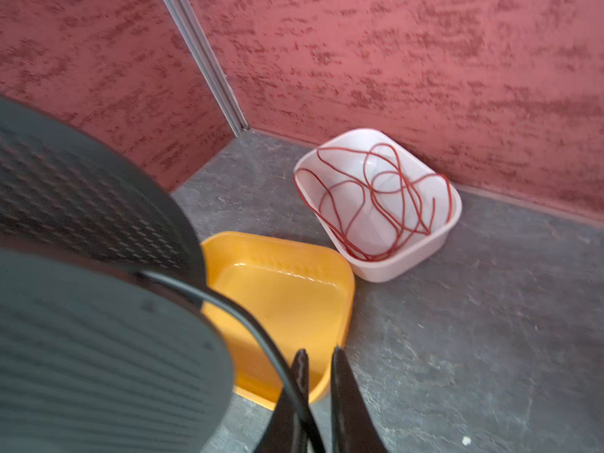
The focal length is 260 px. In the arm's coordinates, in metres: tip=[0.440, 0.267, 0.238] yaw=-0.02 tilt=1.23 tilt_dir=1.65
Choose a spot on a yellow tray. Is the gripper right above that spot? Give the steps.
Yellow tray: pixel (291, 282)
Where the gripper would land: (372, 433)
Error right in the image ~ -0.090 m
Error up in the image ~ 0.164 m
Image right, in the arm's axes = (cos(yaw), sin(yaw)) = (cos(-0.02), sin(-0.02)) = (1.000, -0.020)
Image up, in the arm's axes = (-sin(yaw), cos(yaw)) = (0.020, 1.000)
Move = error right * image right + error up * image up = -0.090 * (1.000, -0.020) + 0.164 * (0.020, 1.000) = (-0.087, 0.166) m
Goal = tip + move = (0.440, 0.267) + (-0.087, 0.166) = (0.353, 0.433) m
Distance to move = sqrt((-0.087)**2 + 0.166**2) = 0.187 m
Lined up (within 0.02 m)? 0.187 >= 0.02, so no
